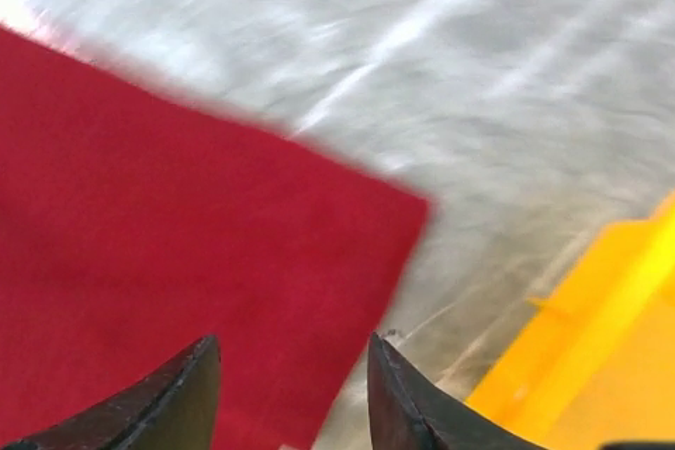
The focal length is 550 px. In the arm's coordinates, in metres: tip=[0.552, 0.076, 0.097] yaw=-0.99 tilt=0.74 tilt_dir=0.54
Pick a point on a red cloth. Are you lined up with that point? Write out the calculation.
Red cloth: at (61, 224)
Spot straight below the gripper: (292, 302)
Error right in the picture ≈ -0.088 m
Error up in the picture ≈ 0.032 m
Picture right, in the arm's axes = (cos(yaw), sin(yaw)) = (cos(-0.99), sin(-0.99)) = (0.549, -0.836)
Picture up, in the arm's axes = (-sin(yaw), cos(yaw)) = (0.836, 0.549)
Move = error right * picture right + error up * picture up = -0.088 * (0.549, -0.836) + 0.032 * (0.836, 0.549) = (-0.022, 0.091) m
Goal = tip + move = (0.552, 0.076) + (-0.022, 0.091) = (0.530, 0.167) m
Distance to move = sqrt((-0.022)^2 + 0.091^2) = 0.094 m
Lined up (within 0.02 m)? 0.094 >= 0.02, so no
